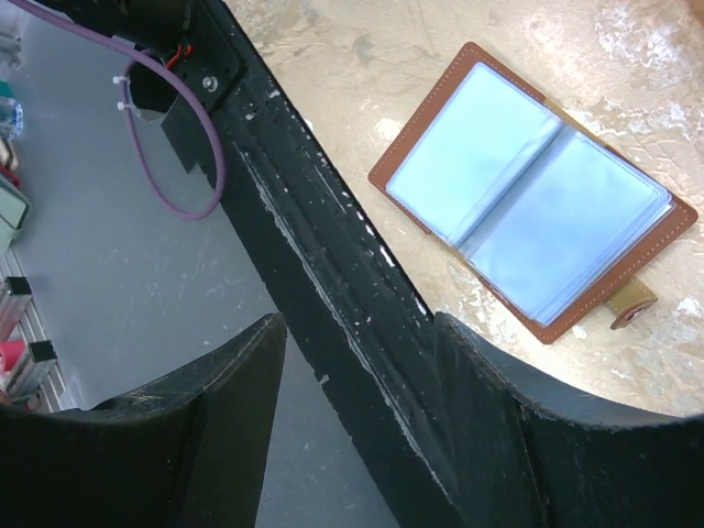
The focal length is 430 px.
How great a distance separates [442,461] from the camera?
29.5 centimetres

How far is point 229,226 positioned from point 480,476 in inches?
13.32

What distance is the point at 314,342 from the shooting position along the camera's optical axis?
0.34 metres

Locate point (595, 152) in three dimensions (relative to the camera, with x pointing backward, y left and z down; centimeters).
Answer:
(-22.5, -12.3, -6.2)

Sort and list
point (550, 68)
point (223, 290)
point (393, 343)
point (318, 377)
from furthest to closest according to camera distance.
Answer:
point (223, 290)
point (318, 377)
point (393, 343)
point (550, 68)

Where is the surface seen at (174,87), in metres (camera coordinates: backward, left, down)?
(-0.414, 0.180, -0.177)

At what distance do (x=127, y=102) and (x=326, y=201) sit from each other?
0.905 feet

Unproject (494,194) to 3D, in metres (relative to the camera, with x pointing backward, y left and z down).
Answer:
(-0.256, -0.079, -0.045)

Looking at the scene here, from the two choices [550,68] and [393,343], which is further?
[393,343]

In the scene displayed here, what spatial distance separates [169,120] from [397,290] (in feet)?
0.95

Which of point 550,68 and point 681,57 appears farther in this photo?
point 550,68

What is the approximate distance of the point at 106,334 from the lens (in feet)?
1.69

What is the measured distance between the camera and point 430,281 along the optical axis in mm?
295

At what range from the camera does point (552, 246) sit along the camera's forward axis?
0.24 metres

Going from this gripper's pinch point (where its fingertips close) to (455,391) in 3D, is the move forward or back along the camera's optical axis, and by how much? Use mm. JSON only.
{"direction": "back", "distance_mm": 35}

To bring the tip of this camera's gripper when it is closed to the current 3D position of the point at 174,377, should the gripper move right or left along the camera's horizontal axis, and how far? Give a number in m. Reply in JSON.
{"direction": "left", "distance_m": 0.037}

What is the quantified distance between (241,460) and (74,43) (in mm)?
605

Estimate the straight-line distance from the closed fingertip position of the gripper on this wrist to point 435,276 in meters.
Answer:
0.15

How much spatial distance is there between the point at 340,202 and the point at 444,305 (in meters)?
0.11

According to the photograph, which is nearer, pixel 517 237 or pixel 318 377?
pixel 517 237

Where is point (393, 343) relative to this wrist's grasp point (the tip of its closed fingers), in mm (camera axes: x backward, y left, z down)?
(-161, -25, 34)

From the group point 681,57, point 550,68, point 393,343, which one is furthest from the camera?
point 393,343

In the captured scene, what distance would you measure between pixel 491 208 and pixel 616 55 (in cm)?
10.2

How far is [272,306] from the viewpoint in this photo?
366 millimetres

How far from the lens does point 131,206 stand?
1.534ft

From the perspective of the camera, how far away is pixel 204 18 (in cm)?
37.5

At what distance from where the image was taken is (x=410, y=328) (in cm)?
30.3
